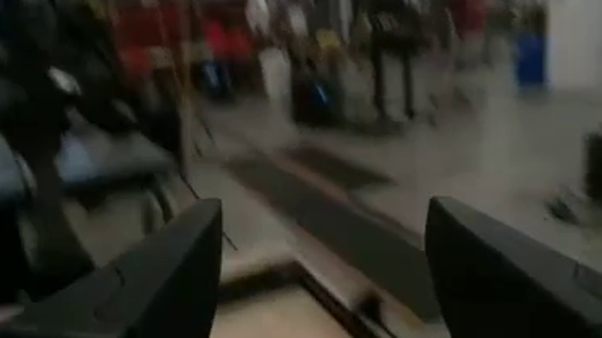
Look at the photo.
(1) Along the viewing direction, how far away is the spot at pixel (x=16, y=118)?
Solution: around 21.3 inches
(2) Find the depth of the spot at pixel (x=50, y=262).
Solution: around 28.6 inches
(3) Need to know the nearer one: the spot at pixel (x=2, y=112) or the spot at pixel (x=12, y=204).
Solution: the spot at pixel (x=2, y=112)
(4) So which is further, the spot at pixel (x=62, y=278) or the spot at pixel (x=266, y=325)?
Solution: the spot at pixel (x=266, y=325)
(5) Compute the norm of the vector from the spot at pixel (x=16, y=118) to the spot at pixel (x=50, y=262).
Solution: around 10.5 inches
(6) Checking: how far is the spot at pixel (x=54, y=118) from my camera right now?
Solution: around 21.6 inches
